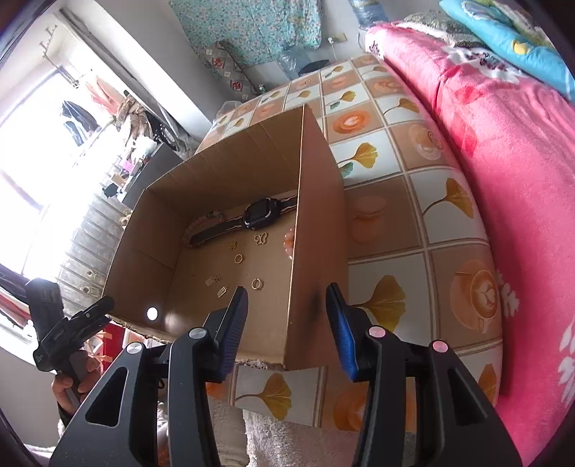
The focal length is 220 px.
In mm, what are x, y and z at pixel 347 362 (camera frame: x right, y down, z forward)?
(23, 47, 71)

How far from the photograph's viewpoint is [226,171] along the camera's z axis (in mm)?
279

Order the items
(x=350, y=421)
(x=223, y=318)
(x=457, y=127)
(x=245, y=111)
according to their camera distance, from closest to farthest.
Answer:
(x=223, y=318)
(x=350, y=421)
(x=457, y=127)
(x=245, y=111)

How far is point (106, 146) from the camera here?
1848 mm

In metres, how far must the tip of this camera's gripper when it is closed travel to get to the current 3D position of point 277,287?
0.11

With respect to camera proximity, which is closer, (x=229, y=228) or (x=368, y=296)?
(x=368, y=296)

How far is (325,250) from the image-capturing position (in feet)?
0.49

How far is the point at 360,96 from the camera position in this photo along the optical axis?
341 mm

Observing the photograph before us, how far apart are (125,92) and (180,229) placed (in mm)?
2514

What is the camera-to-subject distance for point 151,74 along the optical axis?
3.797 feet

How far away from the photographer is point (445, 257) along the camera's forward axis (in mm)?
161

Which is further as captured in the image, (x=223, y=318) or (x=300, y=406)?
(x=300, y=406)

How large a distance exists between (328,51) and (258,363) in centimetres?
216.9

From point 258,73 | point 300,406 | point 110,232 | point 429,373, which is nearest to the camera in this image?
point 429,373

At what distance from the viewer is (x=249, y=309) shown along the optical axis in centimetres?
24.1

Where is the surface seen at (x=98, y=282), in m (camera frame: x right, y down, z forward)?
(-2.053, 0.500, 1.749)

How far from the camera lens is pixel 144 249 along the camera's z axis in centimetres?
30.5

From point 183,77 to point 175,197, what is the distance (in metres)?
1.75

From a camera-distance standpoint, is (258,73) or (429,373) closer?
(429,373)

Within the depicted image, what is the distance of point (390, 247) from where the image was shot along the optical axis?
0.645 feet

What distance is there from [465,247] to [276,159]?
0.750 ft

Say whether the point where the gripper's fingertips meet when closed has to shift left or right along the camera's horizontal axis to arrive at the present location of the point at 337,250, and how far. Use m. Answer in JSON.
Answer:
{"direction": "right", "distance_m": 0.042}

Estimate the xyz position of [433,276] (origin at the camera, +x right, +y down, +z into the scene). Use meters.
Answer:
(0.130, 0.035, 0.161)

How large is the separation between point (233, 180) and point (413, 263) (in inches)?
9.63

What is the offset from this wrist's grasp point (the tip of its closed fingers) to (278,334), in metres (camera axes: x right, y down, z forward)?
(-0.008, 0.063, 0.080)

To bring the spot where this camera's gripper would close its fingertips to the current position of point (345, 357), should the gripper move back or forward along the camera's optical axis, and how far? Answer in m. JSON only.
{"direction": "back", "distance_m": 0.056}

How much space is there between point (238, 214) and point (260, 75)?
2054 mm
